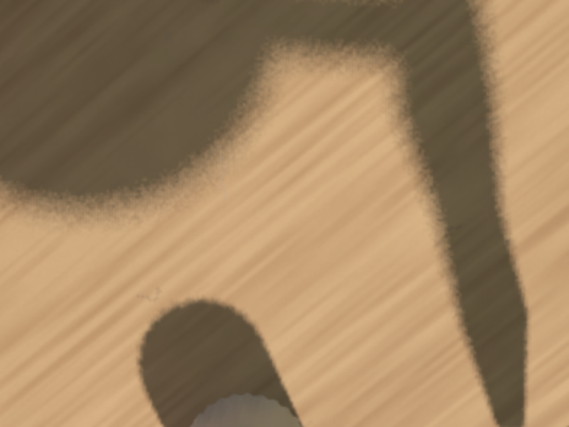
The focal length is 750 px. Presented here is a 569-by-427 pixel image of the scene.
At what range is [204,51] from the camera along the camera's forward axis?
0.147m

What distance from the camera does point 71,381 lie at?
0.153 metres

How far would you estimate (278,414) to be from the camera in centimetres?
14.5

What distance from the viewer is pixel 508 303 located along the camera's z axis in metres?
0.146

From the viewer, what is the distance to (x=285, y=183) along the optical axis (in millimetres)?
148

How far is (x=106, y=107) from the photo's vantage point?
14.9 cm
